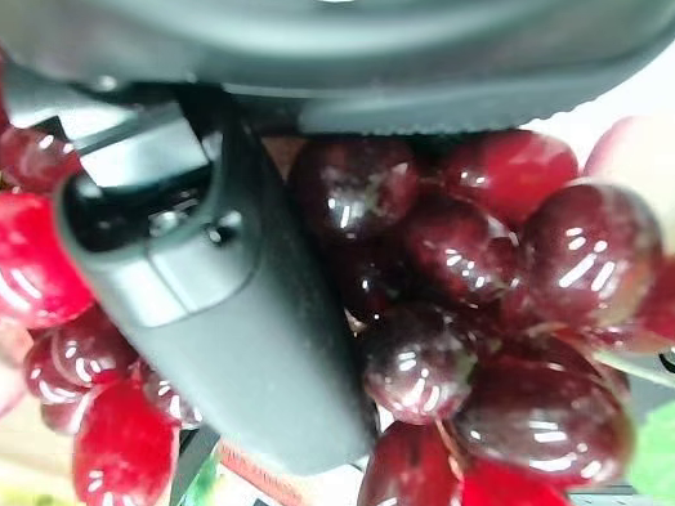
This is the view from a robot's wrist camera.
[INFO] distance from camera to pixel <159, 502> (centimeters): 8.5
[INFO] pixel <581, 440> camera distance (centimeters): 7.1
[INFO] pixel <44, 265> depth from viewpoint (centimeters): 6.8
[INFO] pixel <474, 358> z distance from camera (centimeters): 7.5
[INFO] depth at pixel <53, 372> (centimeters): 8.4
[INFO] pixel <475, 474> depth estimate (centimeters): 8.0
